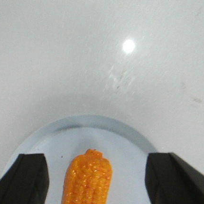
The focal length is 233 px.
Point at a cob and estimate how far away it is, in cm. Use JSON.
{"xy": [85, 190], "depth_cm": 20.2}
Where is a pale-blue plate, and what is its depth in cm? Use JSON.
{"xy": [130, 142], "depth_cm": 25.3}
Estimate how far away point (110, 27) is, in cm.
27.8
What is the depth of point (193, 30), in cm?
27.6
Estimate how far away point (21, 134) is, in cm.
25.8
